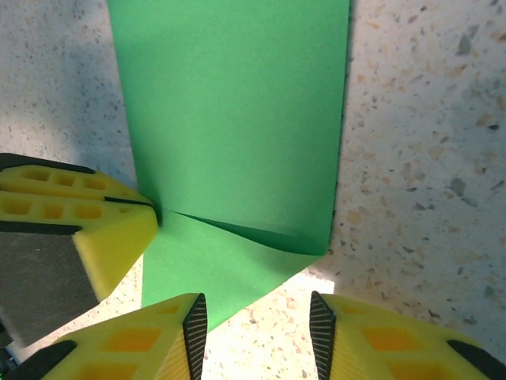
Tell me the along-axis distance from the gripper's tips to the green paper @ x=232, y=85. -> 0.044 meters
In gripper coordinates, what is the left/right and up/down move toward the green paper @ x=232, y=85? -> left by 0.009 meters and up by 0.058 meters
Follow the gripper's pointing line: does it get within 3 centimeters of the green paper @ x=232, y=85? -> no
